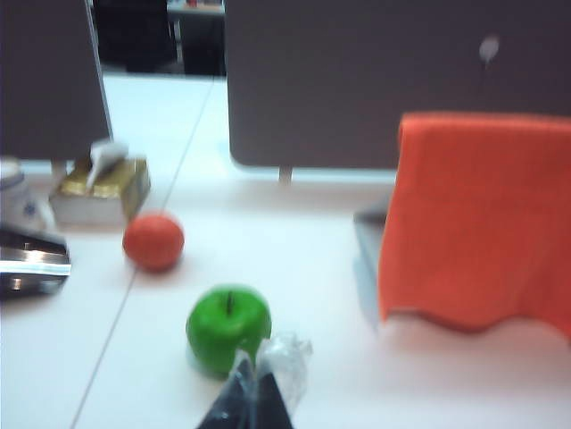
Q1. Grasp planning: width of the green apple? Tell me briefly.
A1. It measures about 7.6 cm.

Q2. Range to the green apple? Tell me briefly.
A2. Around 36.2 cm.

